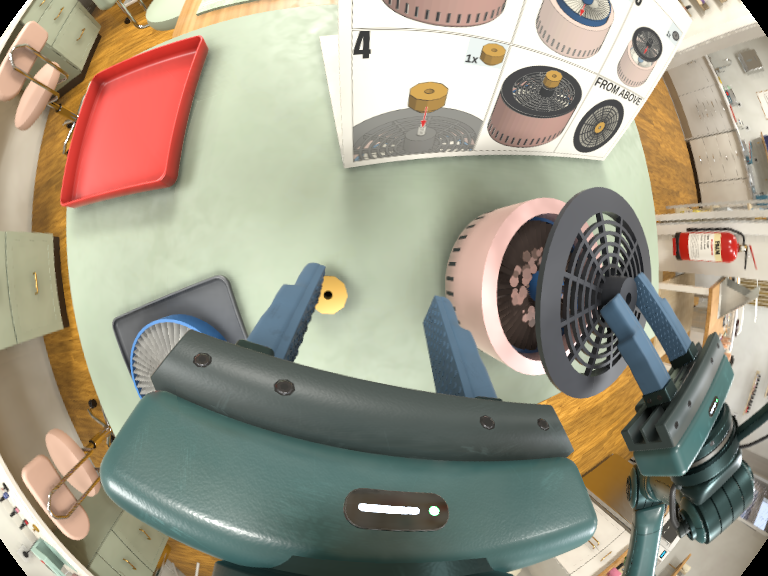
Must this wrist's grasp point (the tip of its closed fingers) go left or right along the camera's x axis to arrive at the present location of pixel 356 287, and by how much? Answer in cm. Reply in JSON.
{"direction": "left", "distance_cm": 2.3}

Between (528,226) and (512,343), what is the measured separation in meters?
0.115

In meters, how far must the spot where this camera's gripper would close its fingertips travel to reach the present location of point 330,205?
0.145

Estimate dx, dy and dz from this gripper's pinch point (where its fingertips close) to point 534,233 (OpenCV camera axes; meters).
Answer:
(0.152, -0.058, 0.088)

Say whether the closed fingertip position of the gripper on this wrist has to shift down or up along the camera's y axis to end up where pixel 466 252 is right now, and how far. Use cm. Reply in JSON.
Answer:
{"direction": "up", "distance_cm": 3.7}

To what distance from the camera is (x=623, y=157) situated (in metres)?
0.341

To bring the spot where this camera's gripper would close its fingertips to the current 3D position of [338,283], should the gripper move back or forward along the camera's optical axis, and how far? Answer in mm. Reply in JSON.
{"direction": "forward", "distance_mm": 96}

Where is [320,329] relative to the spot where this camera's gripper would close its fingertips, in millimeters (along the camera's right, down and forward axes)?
(-60, 37, 117)

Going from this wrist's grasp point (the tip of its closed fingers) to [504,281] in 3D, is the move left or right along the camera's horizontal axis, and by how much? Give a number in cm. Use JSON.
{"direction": "right", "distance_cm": 11.5}

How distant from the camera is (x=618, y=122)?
0.791ft

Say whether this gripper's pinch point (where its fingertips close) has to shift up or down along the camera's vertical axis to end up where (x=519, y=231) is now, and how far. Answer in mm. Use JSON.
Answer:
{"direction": "up", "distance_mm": 59}

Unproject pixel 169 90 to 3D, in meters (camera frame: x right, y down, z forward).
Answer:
(-0.260, -0.240, 0.201)

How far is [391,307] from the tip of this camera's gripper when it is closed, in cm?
13.0

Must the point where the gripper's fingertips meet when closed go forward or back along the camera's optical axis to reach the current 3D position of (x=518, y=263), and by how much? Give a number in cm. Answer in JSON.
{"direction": "forward", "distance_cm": 8.6}

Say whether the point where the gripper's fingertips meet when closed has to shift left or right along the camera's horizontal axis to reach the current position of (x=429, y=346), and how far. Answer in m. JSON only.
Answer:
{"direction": "right", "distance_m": 0.027}

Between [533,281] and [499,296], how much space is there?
0.040 meters

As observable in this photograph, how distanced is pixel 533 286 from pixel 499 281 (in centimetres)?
3.8

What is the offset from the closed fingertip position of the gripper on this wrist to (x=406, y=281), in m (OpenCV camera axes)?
(0.027, -0.011, 0.129)

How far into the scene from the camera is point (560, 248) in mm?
150

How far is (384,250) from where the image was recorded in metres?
0.274
